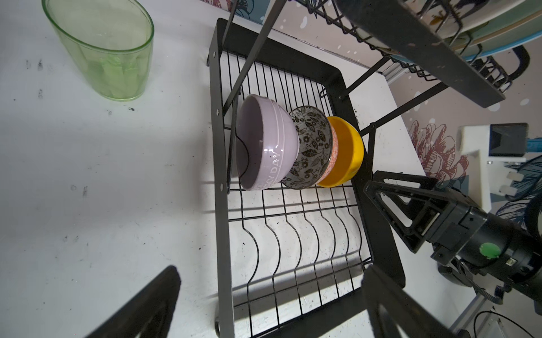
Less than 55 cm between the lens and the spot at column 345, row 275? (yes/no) Yes.
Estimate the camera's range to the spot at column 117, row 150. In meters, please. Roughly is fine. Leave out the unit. 0.23
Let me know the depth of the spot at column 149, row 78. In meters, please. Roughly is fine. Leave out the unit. 0.28
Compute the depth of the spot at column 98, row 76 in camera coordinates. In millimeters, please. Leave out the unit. 202
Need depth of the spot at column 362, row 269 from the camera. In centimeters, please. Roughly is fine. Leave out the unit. 35
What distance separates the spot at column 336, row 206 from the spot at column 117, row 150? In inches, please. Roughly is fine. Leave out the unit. 13
